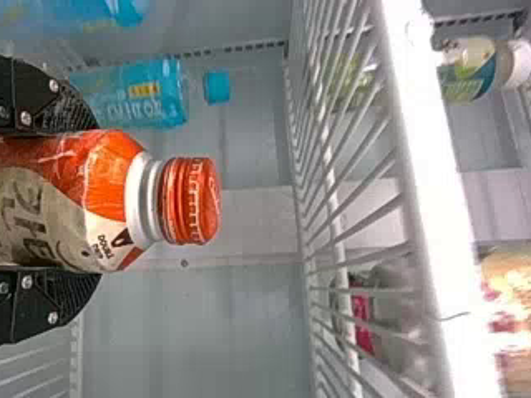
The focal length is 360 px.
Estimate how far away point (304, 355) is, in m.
0.419
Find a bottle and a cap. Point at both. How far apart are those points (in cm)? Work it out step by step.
Bottle: at (65, 201), depth ≈ 12.9 cm
Cap: at (189, 186), depth ≈ 13.2 cm
Difference across the image ≈ 4.5 cm
Depth difference = 13.2 − 12.9 = 0.3 cm
Total distance = √(difference across the image² + depth difference²) = √(4.5² + 0.3²) = 4.5 cm
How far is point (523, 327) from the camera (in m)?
0.138
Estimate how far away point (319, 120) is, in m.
0.290
